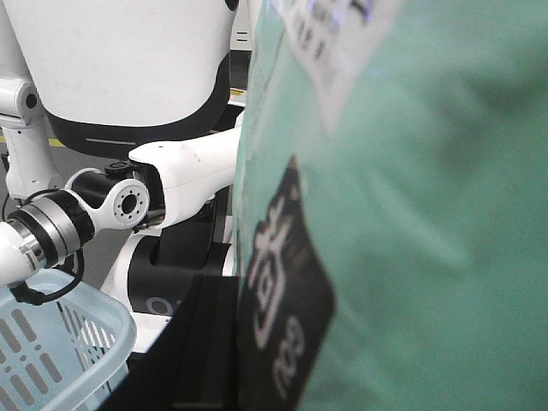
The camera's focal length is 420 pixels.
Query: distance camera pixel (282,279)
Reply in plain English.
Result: 7 centimetres or so.
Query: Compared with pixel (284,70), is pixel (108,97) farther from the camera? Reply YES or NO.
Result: YES
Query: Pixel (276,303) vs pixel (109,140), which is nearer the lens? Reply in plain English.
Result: pixel (276,303)
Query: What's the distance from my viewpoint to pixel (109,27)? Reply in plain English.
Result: 50 centimetres, roughly.
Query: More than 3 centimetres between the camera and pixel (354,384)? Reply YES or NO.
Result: YES
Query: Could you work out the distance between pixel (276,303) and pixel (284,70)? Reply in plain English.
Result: I'd say 5 centimetres.
